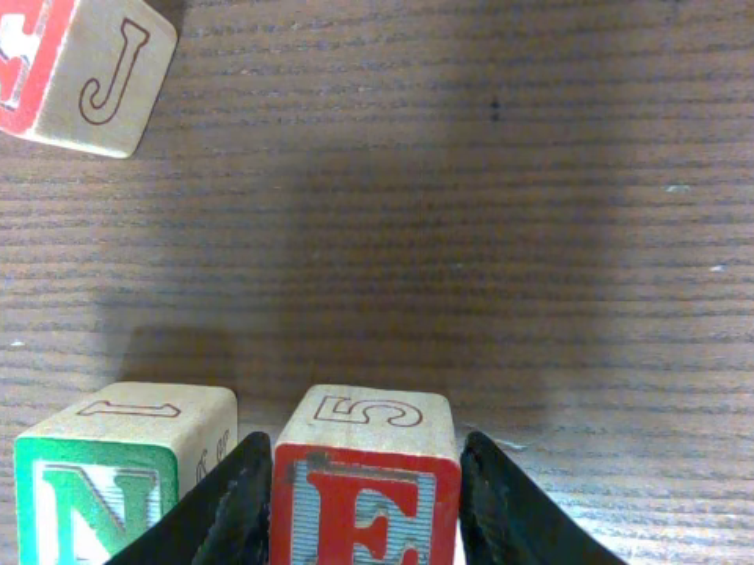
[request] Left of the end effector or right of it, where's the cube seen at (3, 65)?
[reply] left
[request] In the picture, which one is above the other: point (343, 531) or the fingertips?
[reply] the fingertips
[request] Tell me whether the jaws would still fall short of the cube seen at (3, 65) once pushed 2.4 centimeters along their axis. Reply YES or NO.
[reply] NO
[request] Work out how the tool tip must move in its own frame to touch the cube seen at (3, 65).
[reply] left: 5.4 centimeters / up: 6.8 centimeters / forward: 1.3 centimeters
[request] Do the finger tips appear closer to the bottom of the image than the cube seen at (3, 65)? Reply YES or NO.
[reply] YES
